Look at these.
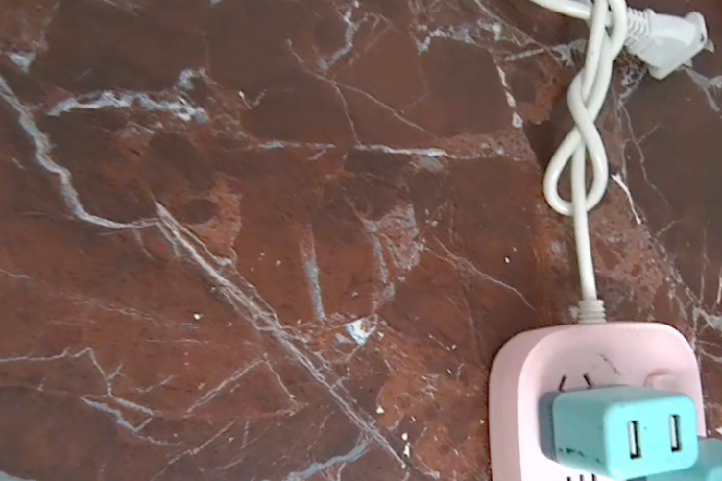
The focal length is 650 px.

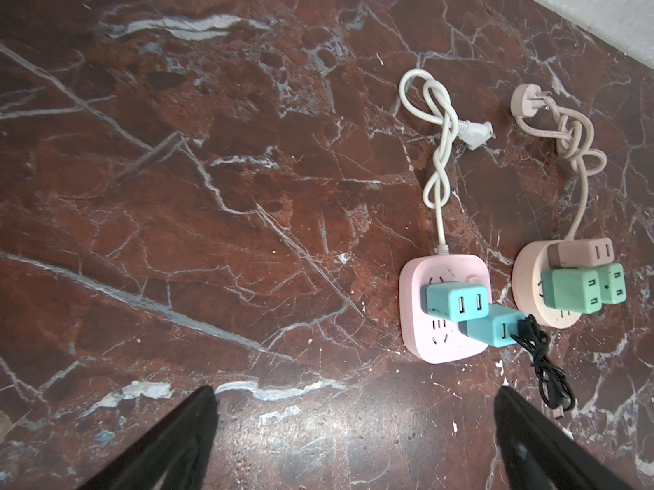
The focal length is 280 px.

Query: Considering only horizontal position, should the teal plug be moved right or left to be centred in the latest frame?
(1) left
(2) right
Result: 1
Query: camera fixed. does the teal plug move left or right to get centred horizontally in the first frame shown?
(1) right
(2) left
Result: 2
